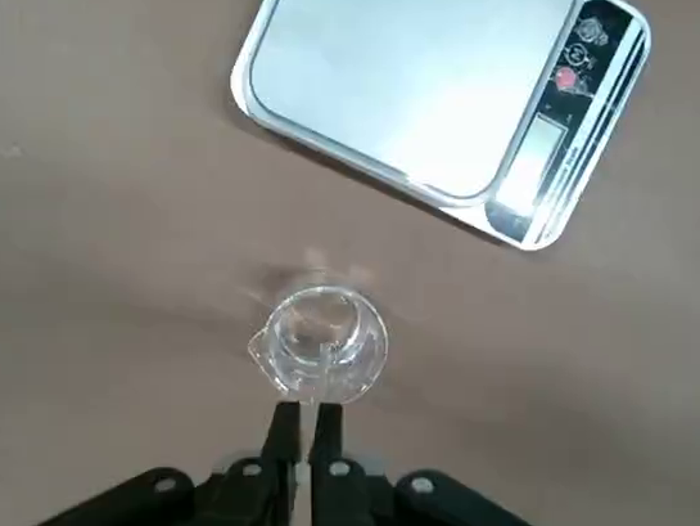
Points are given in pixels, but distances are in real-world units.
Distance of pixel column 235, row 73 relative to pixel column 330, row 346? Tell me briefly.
Estimated: 15.6cm.

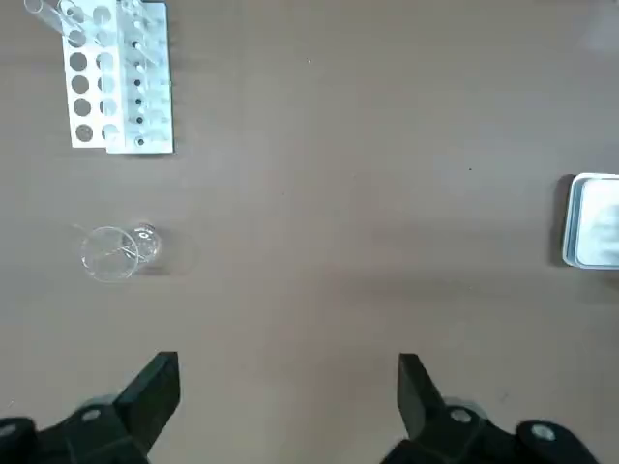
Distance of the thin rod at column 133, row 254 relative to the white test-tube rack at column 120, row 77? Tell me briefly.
Estimated: 26.5cm.

